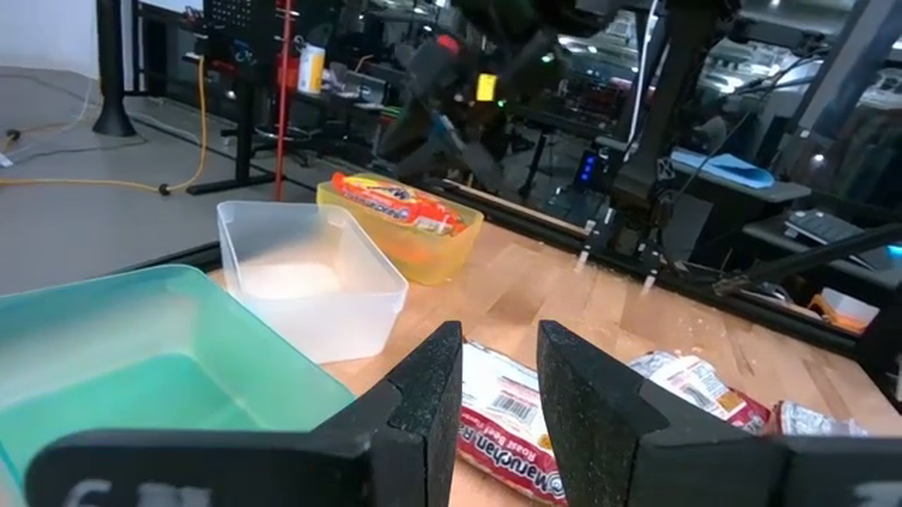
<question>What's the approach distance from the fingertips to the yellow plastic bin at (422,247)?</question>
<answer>Approximately 15.2 inches.</answer>
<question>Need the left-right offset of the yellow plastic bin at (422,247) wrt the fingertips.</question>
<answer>1.9 inches left.</answer>
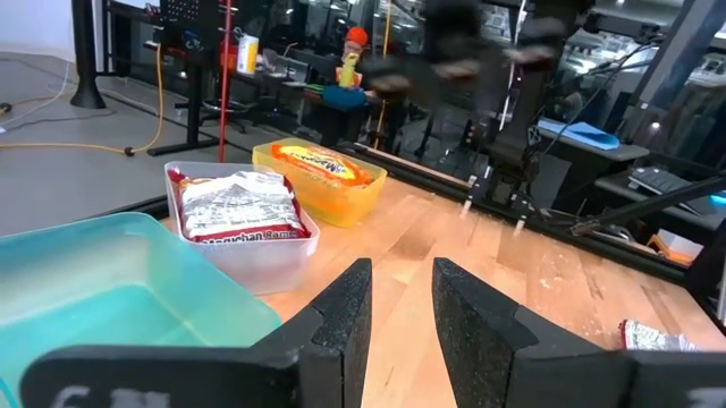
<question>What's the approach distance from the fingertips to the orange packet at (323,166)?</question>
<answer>Approximately 16.4 inches.</answer>
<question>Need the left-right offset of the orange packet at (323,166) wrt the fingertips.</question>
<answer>2.9 inches left.</answer>
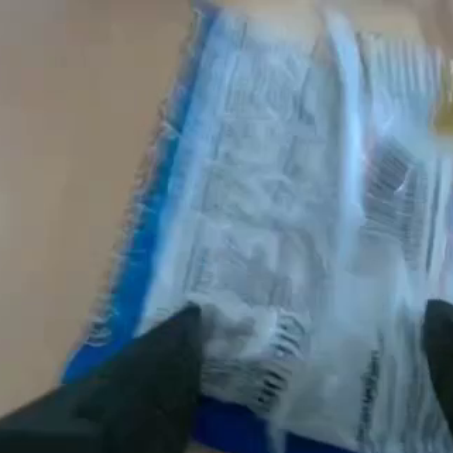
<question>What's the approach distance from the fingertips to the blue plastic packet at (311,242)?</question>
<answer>Approximately 1.2 inches.</answer>
